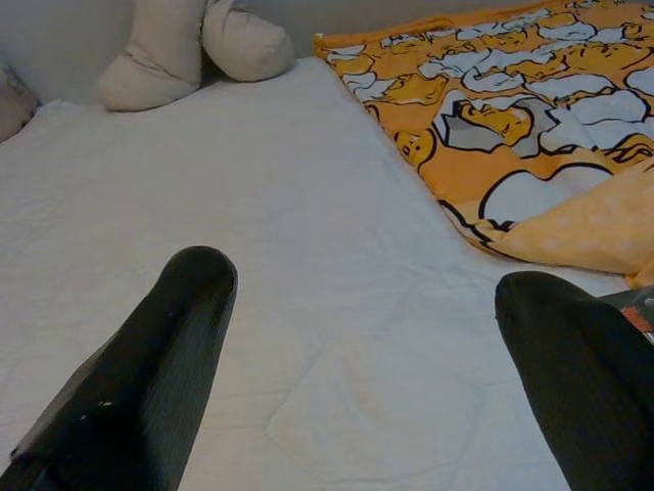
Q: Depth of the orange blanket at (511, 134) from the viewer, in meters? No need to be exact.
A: Roughly 0.54 m
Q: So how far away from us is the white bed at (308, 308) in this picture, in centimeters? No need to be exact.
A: Roughly 37 cm
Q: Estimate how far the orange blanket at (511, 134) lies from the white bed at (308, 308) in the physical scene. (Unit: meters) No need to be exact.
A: Roughly 0.36 m
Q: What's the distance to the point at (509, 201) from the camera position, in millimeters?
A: Roughly 422 mm
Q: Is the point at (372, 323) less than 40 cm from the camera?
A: Yes
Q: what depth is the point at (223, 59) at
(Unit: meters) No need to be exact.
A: Roughly 0.96 m
